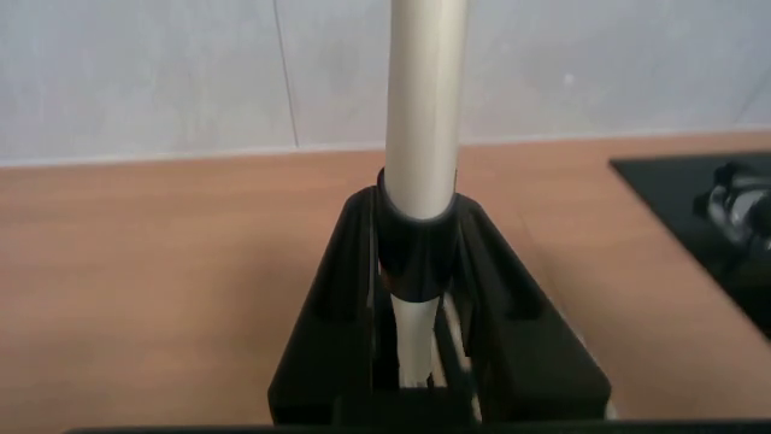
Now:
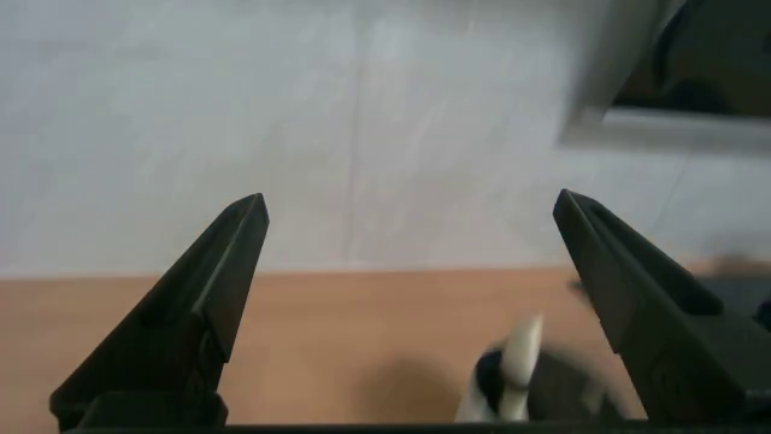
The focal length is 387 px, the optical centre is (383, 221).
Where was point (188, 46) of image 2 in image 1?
out of view
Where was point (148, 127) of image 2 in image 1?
out of view
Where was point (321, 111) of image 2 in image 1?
out of view
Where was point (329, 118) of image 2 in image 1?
out of view
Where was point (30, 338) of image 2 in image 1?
out of view
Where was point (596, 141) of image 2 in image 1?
out of view
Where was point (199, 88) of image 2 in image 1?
out of view
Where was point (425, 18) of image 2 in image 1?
out of view
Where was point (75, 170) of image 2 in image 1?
out of view
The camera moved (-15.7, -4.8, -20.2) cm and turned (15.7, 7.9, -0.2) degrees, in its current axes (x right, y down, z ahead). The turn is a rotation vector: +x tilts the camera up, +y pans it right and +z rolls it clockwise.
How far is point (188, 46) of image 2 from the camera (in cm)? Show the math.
Same point in image 1: out of view, so can't triangulate
Estimated depth ~ 55.7 cm
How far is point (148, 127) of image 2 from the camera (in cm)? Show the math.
Same point in image 1: out of view, so can't triangulate
Estimated depth ~ 59.9 cm
